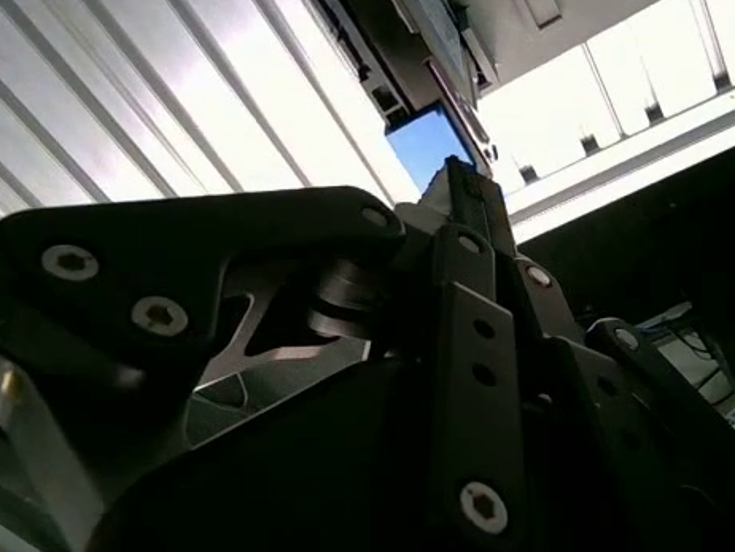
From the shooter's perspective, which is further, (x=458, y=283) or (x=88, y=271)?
(x=458, y=283)

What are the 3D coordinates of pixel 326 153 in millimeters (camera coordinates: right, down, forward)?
(-24, -73, 374)

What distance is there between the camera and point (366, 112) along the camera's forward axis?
0.36 metres

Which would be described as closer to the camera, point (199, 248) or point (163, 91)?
point (199, 248)

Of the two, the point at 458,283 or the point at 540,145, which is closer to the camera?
the point at 458,283

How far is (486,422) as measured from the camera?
7.5 centimetres

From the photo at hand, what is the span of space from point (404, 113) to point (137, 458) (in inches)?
5.87

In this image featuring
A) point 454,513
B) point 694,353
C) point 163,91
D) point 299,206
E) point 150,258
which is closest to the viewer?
point 454,513

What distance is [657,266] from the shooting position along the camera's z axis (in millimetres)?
1269

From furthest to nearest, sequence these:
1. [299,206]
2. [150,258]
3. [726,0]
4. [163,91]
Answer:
[163,91]
[726,0]
[299,206]
[150,258]

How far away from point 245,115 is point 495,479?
0.33 m

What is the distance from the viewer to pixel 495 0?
1.007 ft

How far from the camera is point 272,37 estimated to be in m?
0.34

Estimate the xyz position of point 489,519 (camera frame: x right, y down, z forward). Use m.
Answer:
(0.012, 0.025, 0.064)

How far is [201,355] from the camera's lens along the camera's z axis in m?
0.07

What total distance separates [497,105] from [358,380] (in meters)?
0.29

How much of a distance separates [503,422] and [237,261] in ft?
0.14

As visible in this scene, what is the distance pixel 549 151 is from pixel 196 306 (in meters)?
0.32

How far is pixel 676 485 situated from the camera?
76mm

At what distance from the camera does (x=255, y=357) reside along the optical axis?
0.10m

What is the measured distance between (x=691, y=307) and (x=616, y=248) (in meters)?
0.20

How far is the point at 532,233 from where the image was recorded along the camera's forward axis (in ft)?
1.29

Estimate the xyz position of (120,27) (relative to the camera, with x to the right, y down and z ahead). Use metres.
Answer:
(-0.132, -0.133, 0.340)
